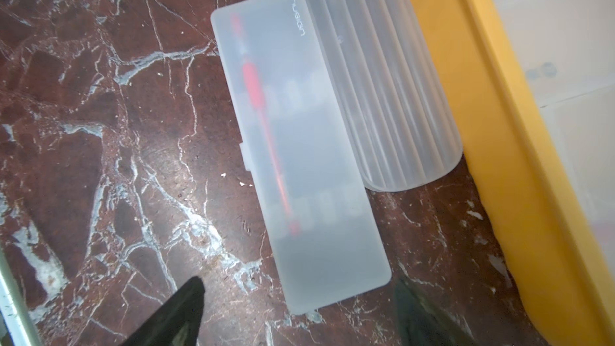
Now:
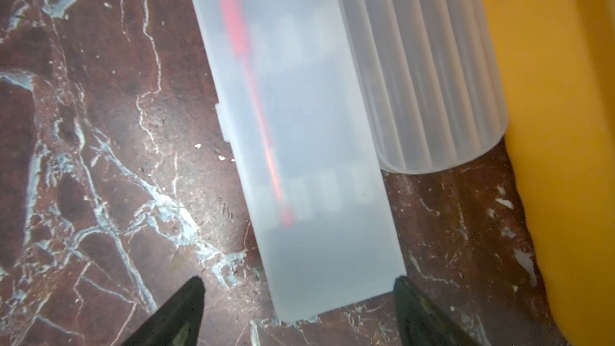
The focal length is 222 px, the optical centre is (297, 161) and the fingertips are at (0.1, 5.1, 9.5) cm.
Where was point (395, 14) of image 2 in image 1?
[369, 72]
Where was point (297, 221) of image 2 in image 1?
[302, 231]
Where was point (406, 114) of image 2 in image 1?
[383, 145]
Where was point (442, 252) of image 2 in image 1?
[426, 259]
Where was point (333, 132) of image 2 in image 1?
[328, 161]
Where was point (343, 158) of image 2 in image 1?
[336, 181]
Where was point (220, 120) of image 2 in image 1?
[243, 154]
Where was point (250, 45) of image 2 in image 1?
[264, 100]
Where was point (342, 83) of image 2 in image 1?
[332, 124]
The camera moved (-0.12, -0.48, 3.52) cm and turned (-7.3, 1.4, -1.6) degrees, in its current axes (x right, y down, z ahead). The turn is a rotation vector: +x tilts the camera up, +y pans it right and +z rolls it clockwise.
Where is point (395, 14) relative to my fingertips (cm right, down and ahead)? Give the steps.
In image 1: (369, 72)
Lens distortion: small
Without the rotation = (369, 72) rotated by (7.3, -1.4, 1.6) degrees = (370, 40)
Shift in y = 40 − 14 = 26 px
Pixels from centre = 40 − 161 = -121 px
Depth = (focal length × move down − pixels from centre × move ahead) ÷ shift = (222 × (-0.48) − (-121) × 3.52) ÷ 26 = (-106.56 − (-425.92)) ÷ 26 = 319.36 ÷ 26 = 12.3 cm
Right of the camera ≈ 5.4 cm
Down from the camera ≈ -7.6 cm
From the fingertips = (right, down, depth) − fingertips = (5.4, -7.6, 12.3) − (0.1, 5.1, 9.5) = (5.3, -12.7, 2.8) cm
Between the fingers? no
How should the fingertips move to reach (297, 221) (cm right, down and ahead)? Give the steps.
In image 1: (302, 231)
Lens distortion: small, but non-square pixels can throw off triangulation
Estimated depth ≈ 11.2 cm
Right of the camera ≈ 0.0 cm
Down from the camera ≈ 2.8 cm
From the fingertips = (right, down, depth) − fingertips = (0.0, 2.8, 11.2) − (0.1, 5.1, 9.5) = (-0.1, -2.3, 1.7) cm
Between the fingers? no
